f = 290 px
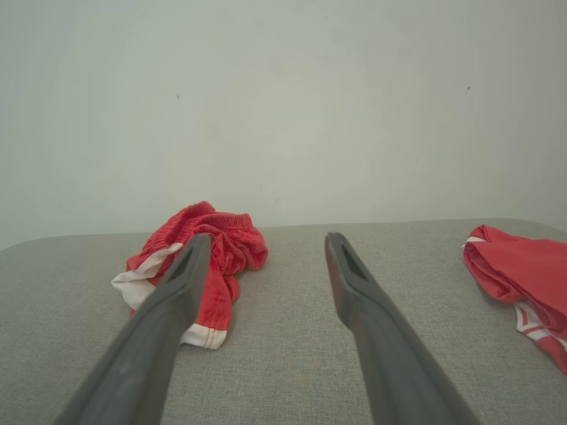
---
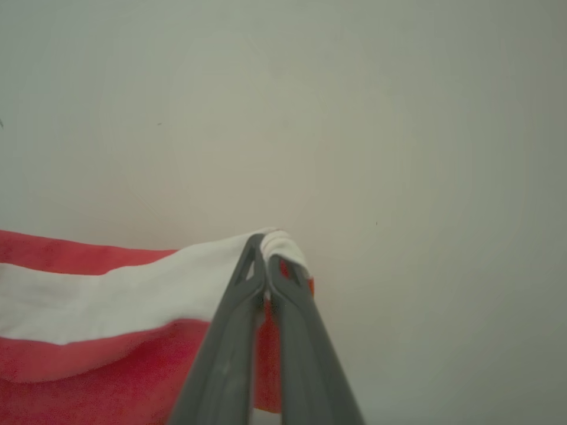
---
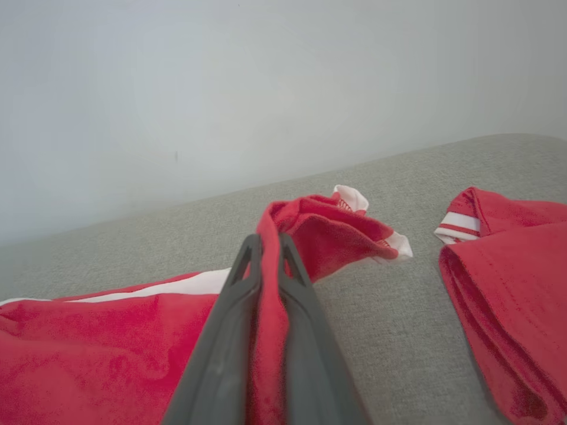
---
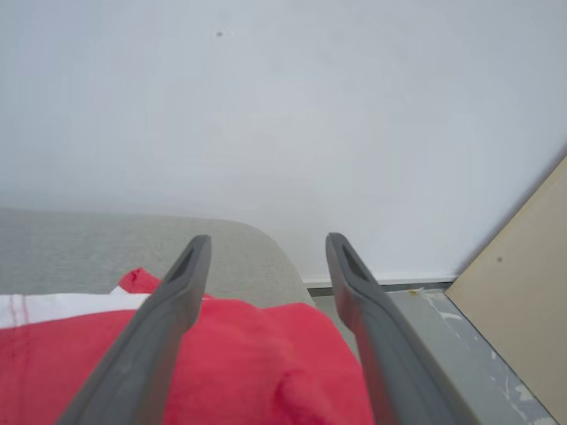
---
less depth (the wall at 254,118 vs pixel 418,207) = wall at 254,118
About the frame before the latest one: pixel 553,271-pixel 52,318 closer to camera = pixel 553,271
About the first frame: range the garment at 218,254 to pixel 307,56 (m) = 0.442
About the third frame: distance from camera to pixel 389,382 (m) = 0.141
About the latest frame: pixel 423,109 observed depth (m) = 0.525
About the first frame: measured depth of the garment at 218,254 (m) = 0.309
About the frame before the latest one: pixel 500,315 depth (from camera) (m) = 0.129
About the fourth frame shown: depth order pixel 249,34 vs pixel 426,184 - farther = pixel 426,184
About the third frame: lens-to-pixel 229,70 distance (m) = 0.386
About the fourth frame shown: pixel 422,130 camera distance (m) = 0.549
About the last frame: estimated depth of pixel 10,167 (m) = 0.380
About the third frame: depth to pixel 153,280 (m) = 0.244
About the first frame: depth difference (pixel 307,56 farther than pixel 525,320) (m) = 0.318
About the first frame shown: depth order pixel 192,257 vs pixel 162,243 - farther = pixel 162,243
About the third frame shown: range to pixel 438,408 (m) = 0.128
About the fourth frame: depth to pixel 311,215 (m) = 0.585
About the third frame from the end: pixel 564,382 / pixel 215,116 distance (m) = 0.400
